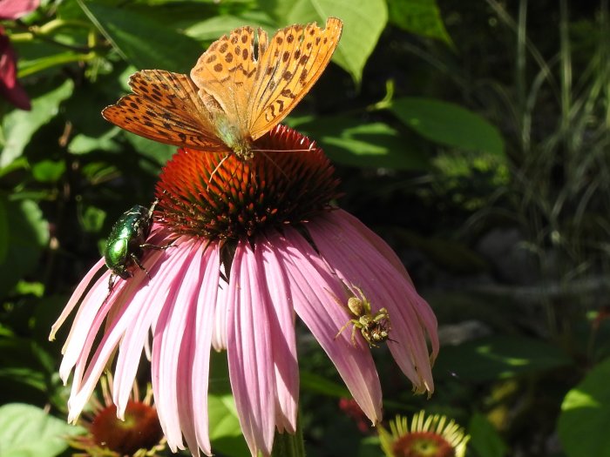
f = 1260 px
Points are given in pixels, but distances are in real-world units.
Operator: Now find how far point (219, 198) is from point (354, 376). Round it.
Robot: about 0.07 metres
Operator: the depth at the spiky flower center at (245, 188)? Round it.
Robot: about 0.32 metres
Operator: Give me the range from the camera to the drooping pink petal at (251, 351). Round it.
Robot: about 0.28 metres
Operator: The metallic green beetle shell is less than 0.14 metres from camera, true? (yes/no)
Robot: no
Operator: Could you tell me how far apart the drooping pink petal at (251, 351) and the spider at (366, 320) really are? Round it.
Robot: about 0.03 metres
Operator: Find the distance between the spider and the camera. Round it.
Robot: about 0.28 metres
Operator: Distance of point (219, 198) from camera < 0.19 metres? (yes/no)
Robot: no
